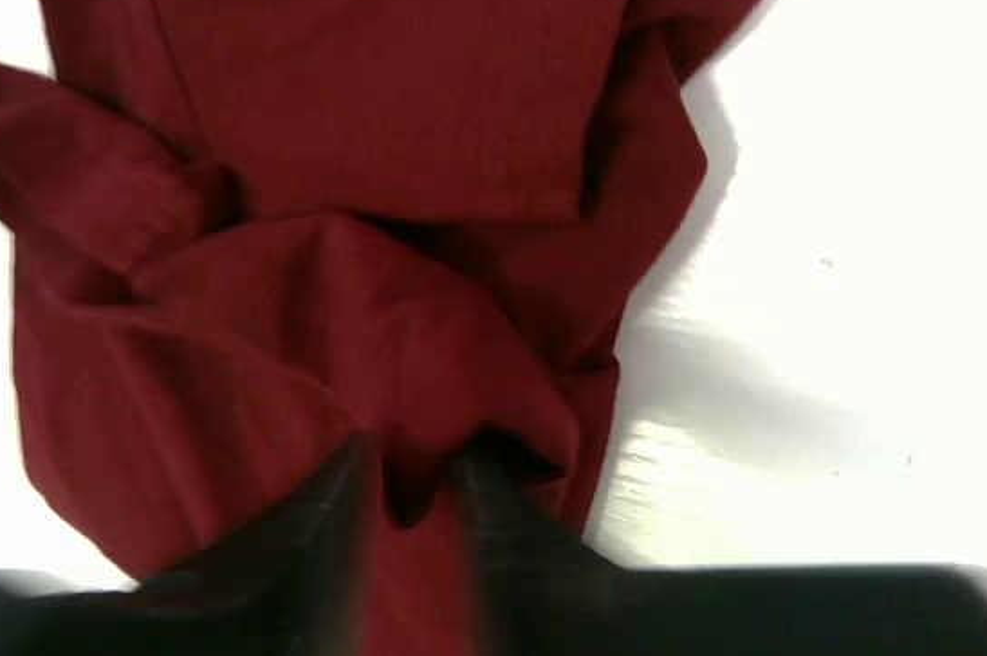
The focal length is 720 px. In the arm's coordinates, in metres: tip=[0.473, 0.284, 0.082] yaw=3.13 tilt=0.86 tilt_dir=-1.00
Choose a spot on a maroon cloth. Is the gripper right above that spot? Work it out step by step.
Maroon cloth: at (349, 172)
Going straight down, the gripper lands at: (413, 445)
Gap right in the picture: about -0.037 m
Gap up in the picture: about 0.059 m
Picture right, in the arm's axes = (cos(yaw), sin(yaw)) = (cos(3.13), sin(3.13)) = (-1.000, 0.012)
Picture up, in the arm's axes = (-sin(yaw), cos(yaw)) = (-0.012, -1.000)
Move = gap right * picture right + gap up * picture up = -0.037 * (-1.000, 0.012) + 0.059 * (-0.012, -1.000) = (0.036, -0.059) m
New position = tip + move = (0.473, 0.284) + (0.036, -0.059) = (0.509, 0.225) m
Distance to move = sqrt(0.036^2 + (-0.059)^2) = 0.069 m
Lined up (within 0.02 m)? 0.069 >= 0.02, so no
